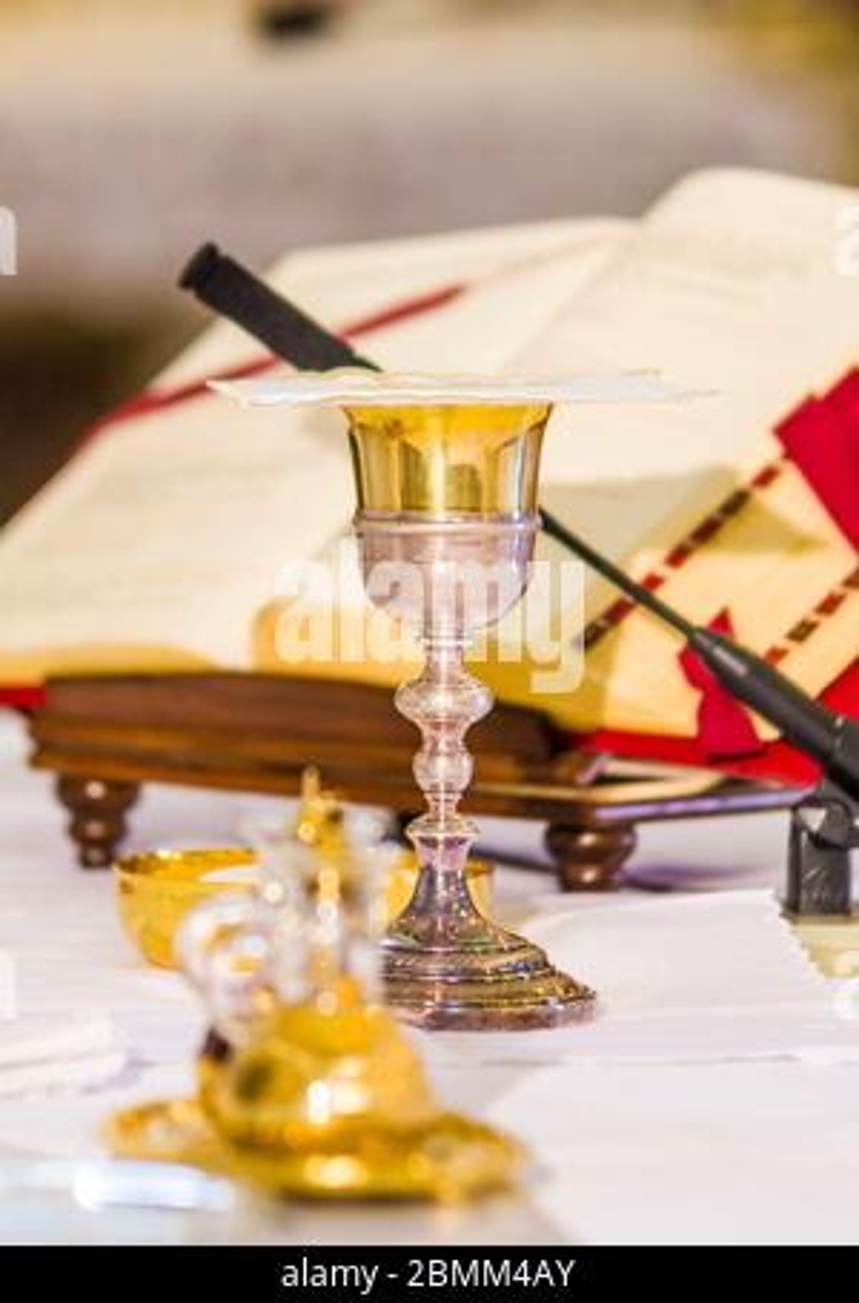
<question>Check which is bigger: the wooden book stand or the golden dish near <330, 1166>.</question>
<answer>the wooden book stand</answer>
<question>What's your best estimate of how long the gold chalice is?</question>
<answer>approx. 0.23m</answer>
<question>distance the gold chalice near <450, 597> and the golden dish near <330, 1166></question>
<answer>approx. 0.33m</answer>
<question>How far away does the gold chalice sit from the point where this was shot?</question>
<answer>approx. 1.59m</answer>
